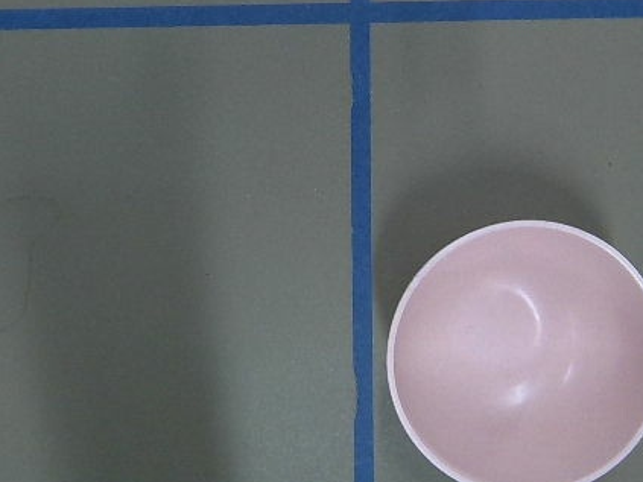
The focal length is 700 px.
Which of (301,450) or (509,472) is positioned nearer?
(509,472)

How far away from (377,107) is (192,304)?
5.45 inches

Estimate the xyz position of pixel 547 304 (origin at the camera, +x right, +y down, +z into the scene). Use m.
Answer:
(0.111, 0.031, 0.353)

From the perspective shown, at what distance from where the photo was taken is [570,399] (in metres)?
0.350

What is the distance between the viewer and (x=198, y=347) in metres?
0.361

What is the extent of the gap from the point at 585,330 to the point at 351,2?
198mm

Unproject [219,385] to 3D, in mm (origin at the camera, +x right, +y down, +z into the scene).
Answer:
(-53, 74, 364)

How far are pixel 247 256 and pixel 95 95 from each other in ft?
0.368

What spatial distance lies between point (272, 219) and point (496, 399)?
14.3 cm

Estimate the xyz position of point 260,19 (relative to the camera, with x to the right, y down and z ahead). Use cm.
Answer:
(-3.1, -11.2, 34.7)

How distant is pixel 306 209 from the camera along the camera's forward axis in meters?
0.358

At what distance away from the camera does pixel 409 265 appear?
363 millimetres

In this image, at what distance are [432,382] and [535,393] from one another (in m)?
0.053

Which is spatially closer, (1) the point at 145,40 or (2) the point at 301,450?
(1) the point at 145,40

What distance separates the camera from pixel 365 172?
0.357 m

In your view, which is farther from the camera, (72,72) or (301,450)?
(301,450)

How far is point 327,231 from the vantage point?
1.178 feet

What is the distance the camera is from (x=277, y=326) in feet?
1.189

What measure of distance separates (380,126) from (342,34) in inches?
1.99

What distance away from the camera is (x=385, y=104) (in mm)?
354

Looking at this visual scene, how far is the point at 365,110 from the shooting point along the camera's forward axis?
354 millimetres
